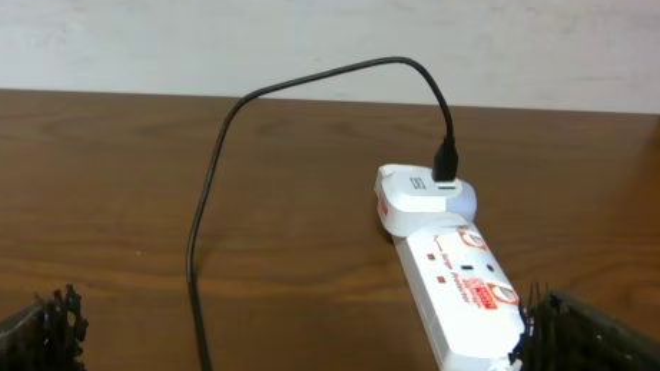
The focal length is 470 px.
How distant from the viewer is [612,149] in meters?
0.554

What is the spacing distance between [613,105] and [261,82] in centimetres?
48.4

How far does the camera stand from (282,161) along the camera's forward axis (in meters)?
0.471

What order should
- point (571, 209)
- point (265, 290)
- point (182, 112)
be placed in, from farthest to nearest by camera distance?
point (182, 112), point (571, 209), point (265, 290)

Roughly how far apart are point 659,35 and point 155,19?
63.5 cm

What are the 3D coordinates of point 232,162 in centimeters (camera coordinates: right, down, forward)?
(-9.8, -2.3, 46.0)

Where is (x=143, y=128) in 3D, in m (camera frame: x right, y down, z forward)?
(-0.209, -0.064, 0.503)

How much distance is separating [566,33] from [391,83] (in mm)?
225

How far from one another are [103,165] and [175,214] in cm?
11.3

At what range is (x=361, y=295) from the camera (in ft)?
1.070

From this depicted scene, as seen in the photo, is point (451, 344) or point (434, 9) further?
point (434, 9)

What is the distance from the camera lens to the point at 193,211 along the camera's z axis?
386 mm

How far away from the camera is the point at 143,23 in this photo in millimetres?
539

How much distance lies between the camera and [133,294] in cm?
30.4

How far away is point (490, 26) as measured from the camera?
0.589 meters

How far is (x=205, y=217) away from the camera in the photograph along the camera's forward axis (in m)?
0.383

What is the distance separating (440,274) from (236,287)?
13.7cm

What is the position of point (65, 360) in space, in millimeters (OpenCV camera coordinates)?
(-51, 34, 86)

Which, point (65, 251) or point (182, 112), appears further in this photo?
point (182, 112)

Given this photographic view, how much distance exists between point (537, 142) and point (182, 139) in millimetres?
402

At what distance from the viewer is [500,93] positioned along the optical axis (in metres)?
0.641

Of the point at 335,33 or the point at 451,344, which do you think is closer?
the point at 451,344

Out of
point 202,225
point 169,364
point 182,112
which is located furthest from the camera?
point 182,112
